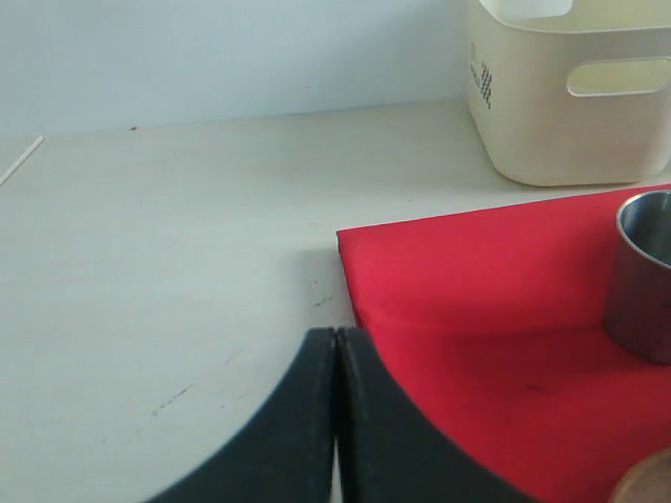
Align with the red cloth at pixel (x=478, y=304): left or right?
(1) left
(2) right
2
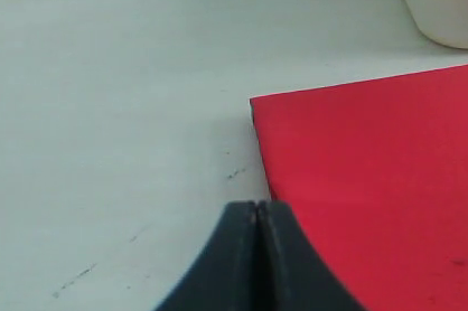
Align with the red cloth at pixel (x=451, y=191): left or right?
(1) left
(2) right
2
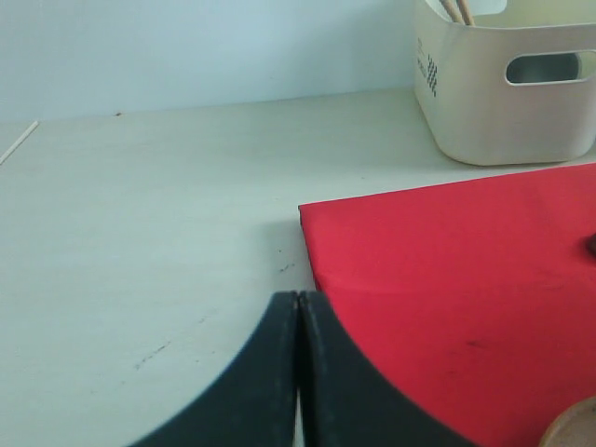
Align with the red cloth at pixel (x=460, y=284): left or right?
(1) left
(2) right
2
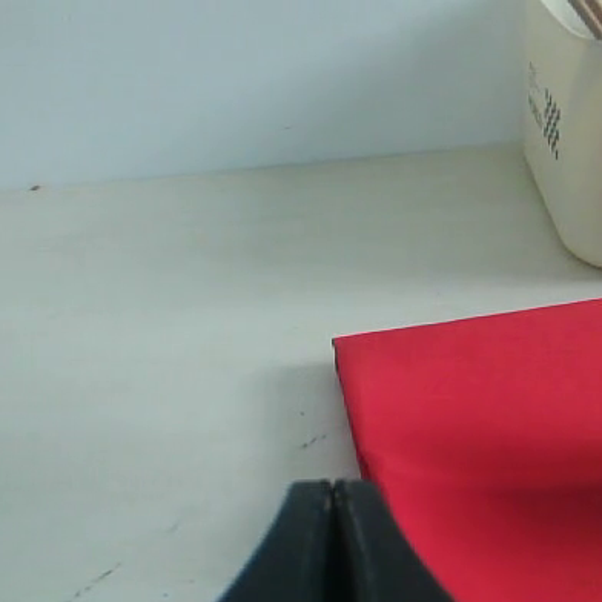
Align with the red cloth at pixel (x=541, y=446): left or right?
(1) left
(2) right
2
